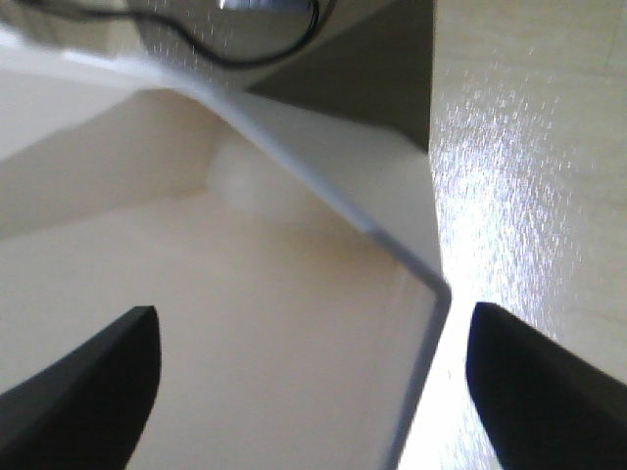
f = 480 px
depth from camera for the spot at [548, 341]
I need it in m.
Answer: Maybe 0.10 m.
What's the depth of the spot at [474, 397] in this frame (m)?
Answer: 0.12 m.
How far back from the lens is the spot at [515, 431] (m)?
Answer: The spot at [515, 431] sits about 0.10 m away.
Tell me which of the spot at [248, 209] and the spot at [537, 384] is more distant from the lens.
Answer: The spot at [248, 209], it's more distant.
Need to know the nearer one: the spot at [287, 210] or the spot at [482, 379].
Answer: The spot at [482, 379] sits closer.
